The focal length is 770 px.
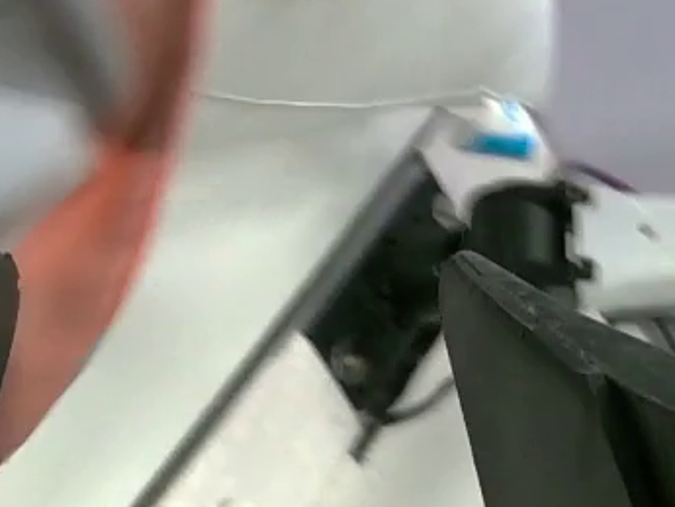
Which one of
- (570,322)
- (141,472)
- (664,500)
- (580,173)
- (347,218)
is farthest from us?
(580,173)

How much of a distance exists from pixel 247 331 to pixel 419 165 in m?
0.23

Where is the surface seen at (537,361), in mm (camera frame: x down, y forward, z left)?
(14, 104, -25)

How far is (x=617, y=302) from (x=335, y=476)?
0.20 m

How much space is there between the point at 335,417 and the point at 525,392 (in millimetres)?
405

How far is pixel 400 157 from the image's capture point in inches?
23.69

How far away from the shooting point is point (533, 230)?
461mm

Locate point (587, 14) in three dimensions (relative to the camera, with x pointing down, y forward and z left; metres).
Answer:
(-0.215, 0.696, -0.225)

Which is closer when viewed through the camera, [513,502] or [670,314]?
[513,502]

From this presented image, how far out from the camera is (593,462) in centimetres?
8.9

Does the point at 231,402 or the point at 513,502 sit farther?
the point at 231,402

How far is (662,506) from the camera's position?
75 mm

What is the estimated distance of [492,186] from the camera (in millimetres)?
492

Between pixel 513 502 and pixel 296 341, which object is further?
pixel 296 341

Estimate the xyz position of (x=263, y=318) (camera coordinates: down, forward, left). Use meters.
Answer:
(0.039, 0.471, 0.046)

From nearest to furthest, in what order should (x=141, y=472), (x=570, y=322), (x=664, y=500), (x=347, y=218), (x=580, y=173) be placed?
1. (x=664, y=500)
2. (x=570, y=322)
3. (x=141, y=472)
4. (x=347, y=218)
5. (x=580, y=173)

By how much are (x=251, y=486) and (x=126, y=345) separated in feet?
0.37

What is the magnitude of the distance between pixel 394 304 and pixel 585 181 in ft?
1.14

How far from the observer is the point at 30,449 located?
348mm

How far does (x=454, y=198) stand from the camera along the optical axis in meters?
0.64

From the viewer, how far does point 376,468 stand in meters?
0.53

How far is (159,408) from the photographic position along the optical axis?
1.329ft

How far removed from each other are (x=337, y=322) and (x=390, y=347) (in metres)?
0.05
